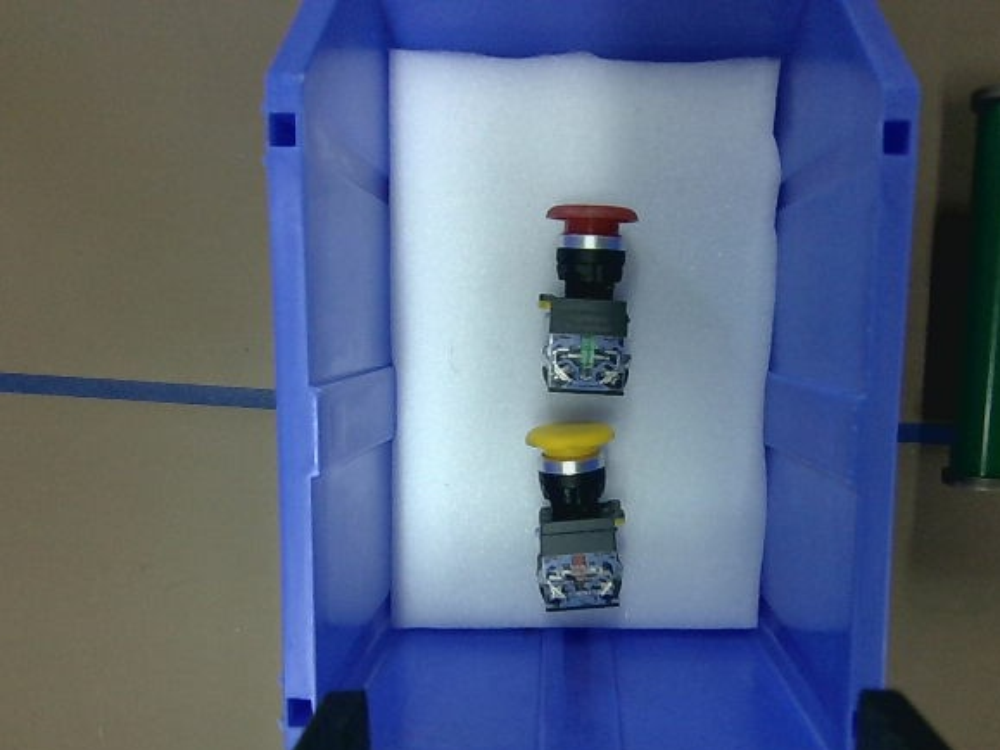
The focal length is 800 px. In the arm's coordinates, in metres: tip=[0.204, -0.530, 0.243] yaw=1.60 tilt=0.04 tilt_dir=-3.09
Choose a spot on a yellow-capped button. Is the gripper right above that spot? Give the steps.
Yellow-capped button: at (562, 441)
Going straight down, the gripper lands at: (590, 520)
Gap right in the image ~ -0.011 m
Gap up in the image ~ 0.034 m
Image right, in the arm's axes = (cos(yaw), sin(yaw)) = (cos(1.60), sin(1.60)) = (-0.029, 1.000)
Image up, in the arm's axes = (-sin(yaw), cos(yaw)) = (-1.000, -0.029)
Move = gap right * image right + gap up * image up = -0.011 * (-0.029, 1.000) + 0.034 * (-1.000, -0.029) = (-0.034, -0.012) m
Goal = tip + move = (0.204, -0.530) + (-0.034, -0.012) = (0.170, -0.542) m
Distance to move = sqrt((-0.034)**2 + (-0.012)**2) = 0.036 m
Lined up (within 0.02 m)? 0.036 >= 0.02, so no
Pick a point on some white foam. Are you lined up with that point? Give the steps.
White foam: at (501, 139)
Going straight down, the gripper lands at: (590, 520)
Gap right in the image ~ -0.035 m
Gap up in the image ~ 0.166 m
Image right, in the arm's axes = (cos(yaw), sin(yaw)) = (cos(1.60), sin(1.60)) = (-0.029, 1.000)
Image up, in the arm's axes = (-sin(yaw), cos(yaw)) = (-1.000, -0.029)
Move = gap right * image right + gap up * image up = -0.035 * (-0.029, 1.000) + 0.166 * (-1.000, -0.029) = (-0.165, -0.040) m
Goal = tip + move = (0.204, -0.530) + (-0.165, -0.040) = (0.039, -0.570) m
Distance to move = sqrt((-0.165)**2 + (-0.040)**2) = 0.170 m
Lined up (within 0.02 m)? 0.170 >= 0.02, so no
